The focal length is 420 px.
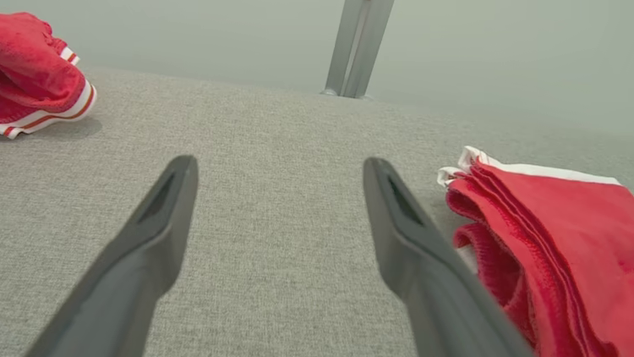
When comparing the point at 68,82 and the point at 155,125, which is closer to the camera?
the point at 68,82

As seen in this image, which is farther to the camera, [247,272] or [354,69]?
[354,69]

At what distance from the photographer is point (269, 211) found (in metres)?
0.270

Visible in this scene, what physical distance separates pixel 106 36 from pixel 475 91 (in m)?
0.679

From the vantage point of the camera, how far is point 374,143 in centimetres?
37.1

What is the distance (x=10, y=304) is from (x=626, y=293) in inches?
12.65

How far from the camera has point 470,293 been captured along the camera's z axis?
2.89 inches

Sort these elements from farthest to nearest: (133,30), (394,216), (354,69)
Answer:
(354,69), (133,30), (394,216)

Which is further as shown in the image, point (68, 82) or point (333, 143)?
point (333, 143)

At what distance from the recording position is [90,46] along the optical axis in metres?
0.663

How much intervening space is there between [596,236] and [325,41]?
56.5cm

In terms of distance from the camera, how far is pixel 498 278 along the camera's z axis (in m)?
0.240

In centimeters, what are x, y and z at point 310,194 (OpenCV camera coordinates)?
(-0.5, 1.0, 29.2)

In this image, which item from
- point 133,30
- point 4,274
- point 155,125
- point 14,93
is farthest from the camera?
point 133,30

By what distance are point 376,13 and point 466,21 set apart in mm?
156

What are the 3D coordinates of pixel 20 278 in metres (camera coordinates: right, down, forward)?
(-0.150, 0.052, 0.195)

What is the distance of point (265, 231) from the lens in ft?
0.840

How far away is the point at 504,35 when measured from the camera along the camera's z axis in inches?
29.49

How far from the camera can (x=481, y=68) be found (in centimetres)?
78.3

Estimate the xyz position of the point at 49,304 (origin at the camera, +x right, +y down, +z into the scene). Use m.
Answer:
(-0.130, 0.062, 0.190)

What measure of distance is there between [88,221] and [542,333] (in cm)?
24.0

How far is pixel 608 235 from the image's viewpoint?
0.848ft

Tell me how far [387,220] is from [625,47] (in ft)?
3.047
